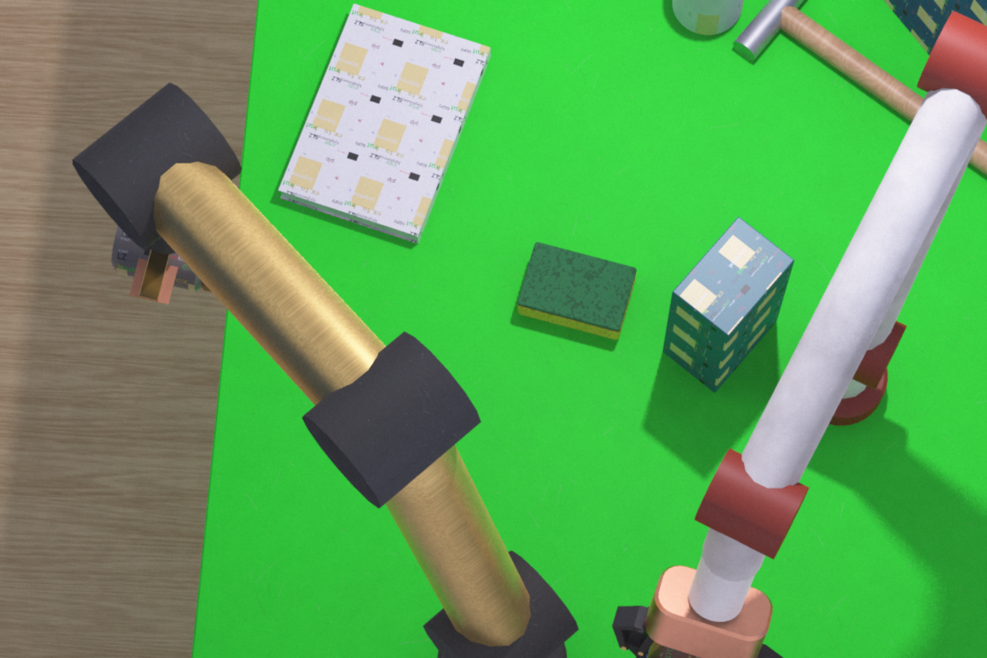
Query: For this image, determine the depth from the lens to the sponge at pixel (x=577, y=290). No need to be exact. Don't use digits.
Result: Two hundred forty-nine centimetres
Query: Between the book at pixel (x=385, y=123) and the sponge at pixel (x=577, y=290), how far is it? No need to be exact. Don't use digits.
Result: Twenty-five centimetres
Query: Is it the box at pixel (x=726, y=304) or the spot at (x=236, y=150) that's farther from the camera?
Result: The spot at (x=236, y=150)
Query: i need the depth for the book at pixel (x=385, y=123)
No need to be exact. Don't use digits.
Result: Two hundred fifty-six centimetres
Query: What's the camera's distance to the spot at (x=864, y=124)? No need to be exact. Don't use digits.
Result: Two hundred fifty-eight centimetres
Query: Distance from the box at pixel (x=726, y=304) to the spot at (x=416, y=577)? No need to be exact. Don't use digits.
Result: Thirty-nine centimetres
